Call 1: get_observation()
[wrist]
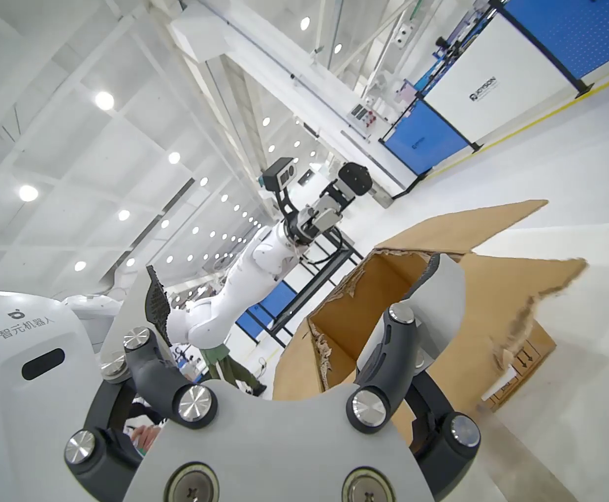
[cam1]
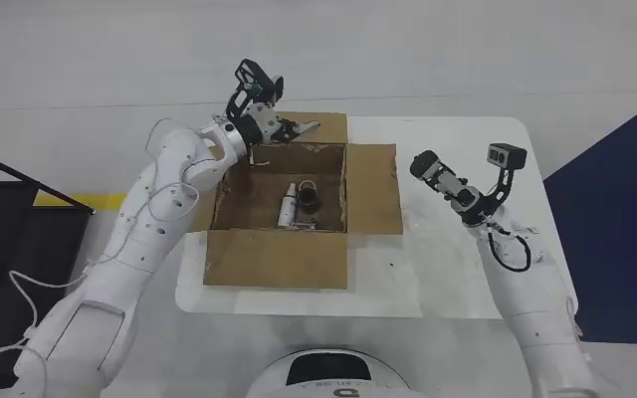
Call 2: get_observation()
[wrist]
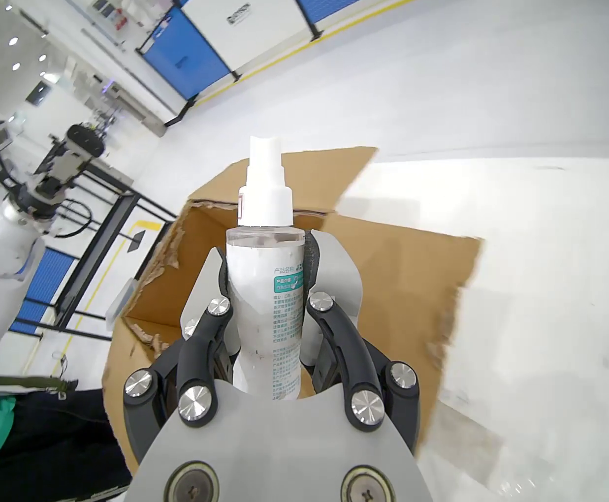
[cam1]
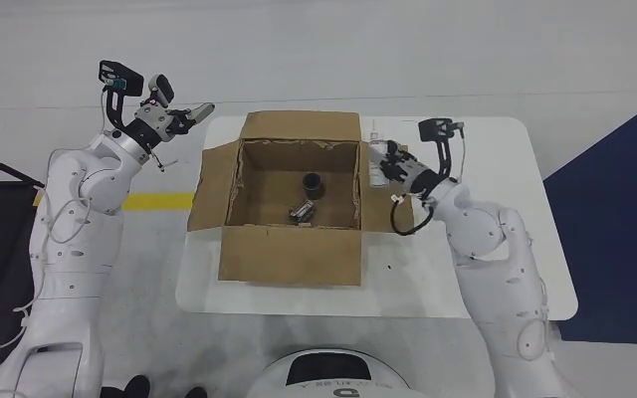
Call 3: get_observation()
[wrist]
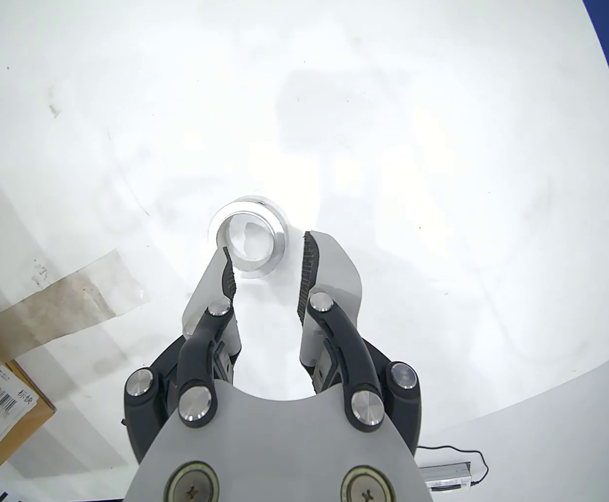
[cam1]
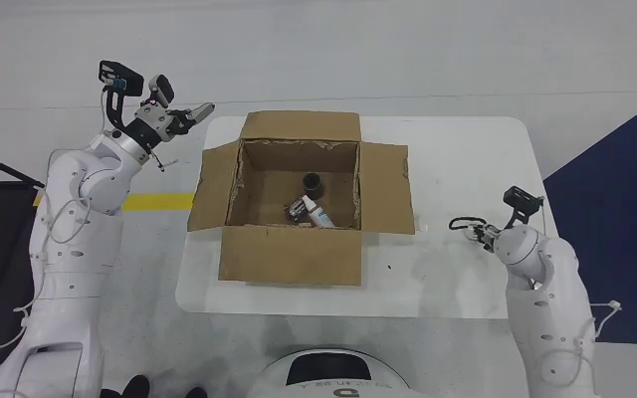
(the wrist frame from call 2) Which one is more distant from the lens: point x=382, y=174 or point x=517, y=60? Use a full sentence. In terms of distance to the camera, between point x=382, y=174 and point x=517, y=60 the larger belongs to point x=517, y=60.
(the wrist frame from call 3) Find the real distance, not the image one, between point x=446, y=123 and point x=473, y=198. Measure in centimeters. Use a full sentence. Taking depth into account, point x=446, y=123 and point x=473, y=198 are 4.8 centimetres apart.
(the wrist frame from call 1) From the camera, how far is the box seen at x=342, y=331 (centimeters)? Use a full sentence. The z-distance from the camera to the box seen at x=342, y=331 is 56.8 centimetres.
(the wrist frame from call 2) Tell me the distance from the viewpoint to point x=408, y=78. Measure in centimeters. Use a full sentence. The range from the camera to point x=408, y=78 is 144.7 centimetres.
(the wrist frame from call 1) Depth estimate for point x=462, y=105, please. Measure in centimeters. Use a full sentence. The camera sees point x=462, y=105 at a depth of 288.4 centimetres.
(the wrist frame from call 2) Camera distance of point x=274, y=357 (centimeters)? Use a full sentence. The depth of point x=274, y=357 is 10.8 centimetres.
